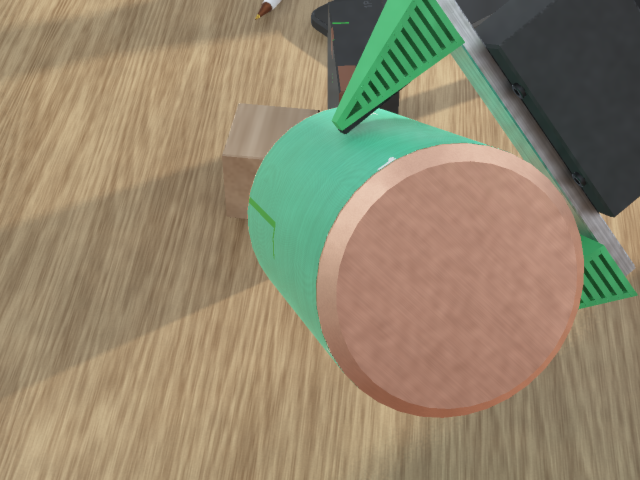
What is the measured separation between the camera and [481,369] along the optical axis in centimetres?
29.4

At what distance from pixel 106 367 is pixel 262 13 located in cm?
27.4

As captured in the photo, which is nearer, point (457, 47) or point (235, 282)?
point (457, 47)

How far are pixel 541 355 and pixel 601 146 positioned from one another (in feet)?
0.24

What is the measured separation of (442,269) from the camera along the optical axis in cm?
28.5

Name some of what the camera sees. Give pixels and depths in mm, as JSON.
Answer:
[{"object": "can", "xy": [418, 259], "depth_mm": 283}]

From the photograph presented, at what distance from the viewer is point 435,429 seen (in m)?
0.46

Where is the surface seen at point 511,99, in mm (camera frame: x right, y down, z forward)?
(57, -42, 330)

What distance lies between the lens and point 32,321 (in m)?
0.50

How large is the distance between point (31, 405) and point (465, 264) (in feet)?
0.81

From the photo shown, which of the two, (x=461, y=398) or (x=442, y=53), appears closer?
(x=461, y=398)

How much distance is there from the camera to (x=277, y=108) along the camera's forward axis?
0.55 metres

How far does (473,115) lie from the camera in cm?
60.6

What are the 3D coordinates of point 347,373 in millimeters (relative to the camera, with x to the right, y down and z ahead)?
(7, 35, 289)

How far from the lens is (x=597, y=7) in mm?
322

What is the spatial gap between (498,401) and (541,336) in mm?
21

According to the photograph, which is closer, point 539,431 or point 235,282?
point 539,431

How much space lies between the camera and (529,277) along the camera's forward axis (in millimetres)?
292
